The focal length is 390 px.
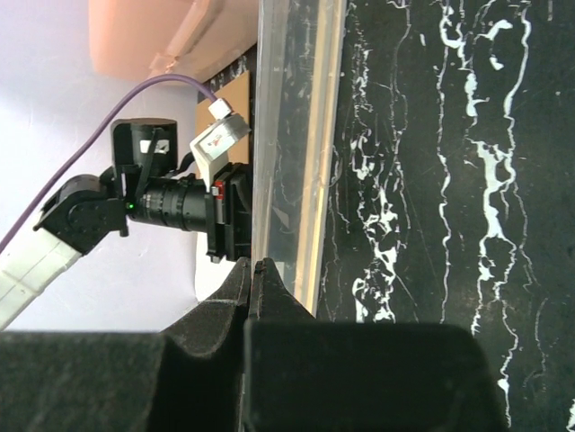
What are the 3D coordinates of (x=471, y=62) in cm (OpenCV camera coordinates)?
(12.2, -10.1, 26.1)

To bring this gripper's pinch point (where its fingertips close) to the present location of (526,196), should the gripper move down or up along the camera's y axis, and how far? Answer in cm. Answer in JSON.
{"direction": "up", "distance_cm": 3.0}

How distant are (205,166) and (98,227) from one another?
13.5 centimetres

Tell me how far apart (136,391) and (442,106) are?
0.30 metres

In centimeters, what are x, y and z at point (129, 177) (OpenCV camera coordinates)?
(-17.1, -4.1, 41.5)

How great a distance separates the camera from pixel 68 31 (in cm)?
74.1

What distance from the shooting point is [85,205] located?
390mm

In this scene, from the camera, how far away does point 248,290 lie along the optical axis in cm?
10.6

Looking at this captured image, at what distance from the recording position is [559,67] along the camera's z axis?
8.45 inches

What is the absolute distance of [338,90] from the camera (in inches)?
15.41

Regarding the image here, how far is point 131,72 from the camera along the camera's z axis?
2.205ft

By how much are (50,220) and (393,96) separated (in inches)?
13.65

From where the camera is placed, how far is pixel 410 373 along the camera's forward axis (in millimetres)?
31

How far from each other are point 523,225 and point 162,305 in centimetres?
77.7

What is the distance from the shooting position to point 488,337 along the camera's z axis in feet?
0.83

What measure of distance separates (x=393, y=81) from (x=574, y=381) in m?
0.24

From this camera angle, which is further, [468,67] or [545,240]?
[468,67]

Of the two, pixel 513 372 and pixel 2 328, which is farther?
pixel 2 328

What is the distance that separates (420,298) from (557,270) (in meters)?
0.10

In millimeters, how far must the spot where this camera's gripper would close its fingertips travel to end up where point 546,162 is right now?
181

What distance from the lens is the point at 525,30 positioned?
230 millimetres

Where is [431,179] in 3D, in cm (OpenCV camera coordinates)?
(10.7, -2.7, 29.3)

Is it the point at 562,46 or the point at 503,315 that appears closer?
the point at 562,46

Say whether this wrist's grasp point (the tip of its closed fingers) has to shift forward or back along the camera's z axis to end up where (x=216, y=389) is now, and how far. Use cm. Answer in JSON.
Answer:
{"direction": "back", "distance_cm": 9.7}

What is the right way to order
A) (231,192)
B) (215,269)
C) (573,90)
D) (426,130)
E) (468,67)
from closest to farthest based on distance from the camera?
1. (573,90)
2. (468,67)
3. (426,130)
4. (231,192)
5. (215,269)

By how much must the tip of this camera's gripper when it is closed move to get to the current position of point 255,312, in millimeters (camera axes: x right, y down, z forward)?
(6, 3, -60)

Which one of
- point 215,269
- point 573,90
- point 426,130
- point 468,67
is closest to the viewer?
point 573,90
